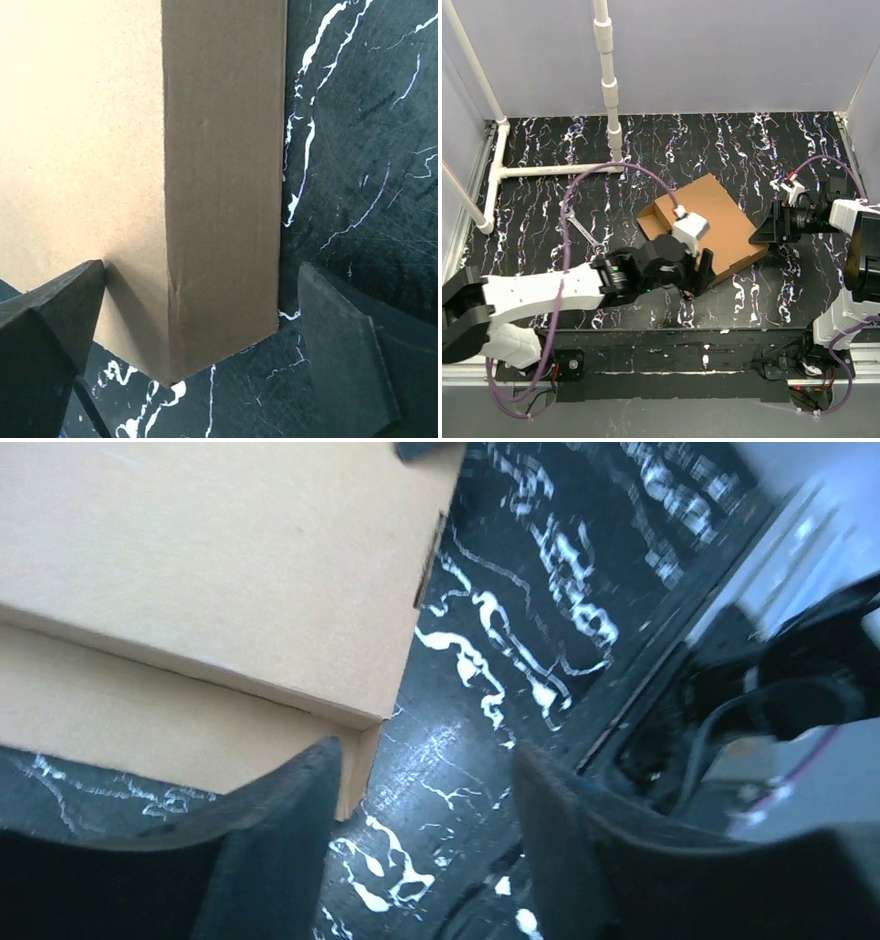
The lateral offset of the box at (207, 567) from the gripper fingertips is ten centimetres left.
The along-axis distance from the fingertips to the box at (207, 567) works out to ten centimetres.
